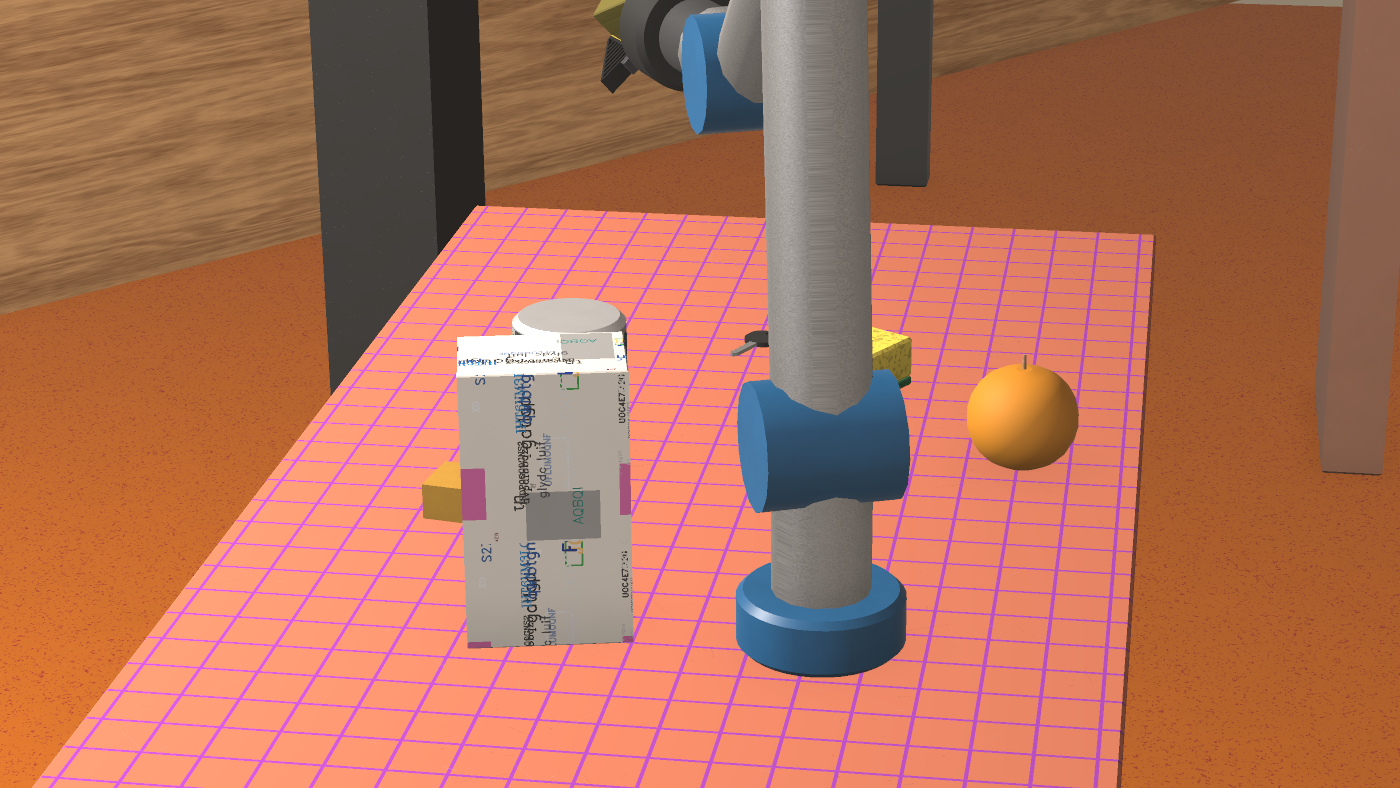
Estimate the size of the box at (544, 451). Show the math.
Real size: about 17.9 cm
Edge pixels: (541, 334), (551, 644)
Size in pixels = sqrt((551 - 541)^2 + (644 - 334)^2) = 310 px
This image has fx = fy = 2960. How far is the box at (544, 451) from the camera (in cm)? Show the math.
Distance = focal length * real size / size in pixels = 2960 * 17.9 / 310 = 170.9 cm
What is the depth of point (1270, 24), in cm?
614.1
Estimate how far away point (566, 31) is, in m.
5.129
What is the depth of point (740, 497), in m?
1.914
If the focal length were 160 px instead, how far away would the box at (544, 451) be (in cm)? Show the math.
Distance = focal length * real size / size in pixels = 160 * 17.9 / 310 = 9.2 cm
